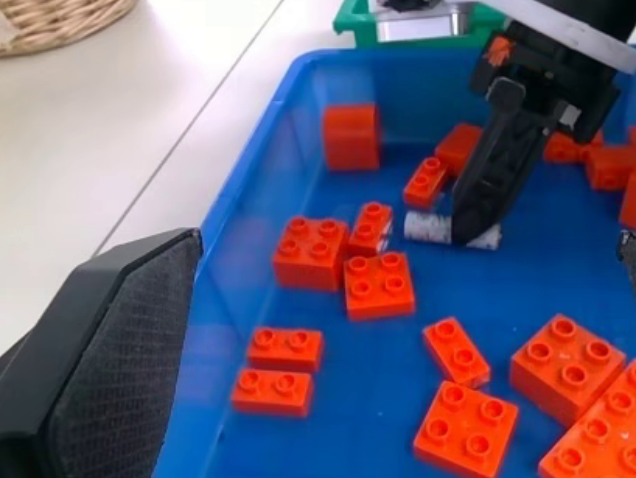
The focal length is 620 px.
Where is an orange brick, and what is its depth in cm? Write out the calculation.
Pixel: (563, 368)
Edge pixels: (529, 340), (599, 394)
Apparent size = sqrt((599 - 529)**2 + (394 - 340)**2) = 88 px
Physical size ~ 3.0 cm
Distance = focal length * physical size / apparent size = 620 * 3.0 / 88 = 21.1 cm
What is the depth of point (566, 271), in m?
0.28
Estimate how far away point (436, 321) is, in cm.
26.5
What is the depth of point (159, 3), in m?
0.60
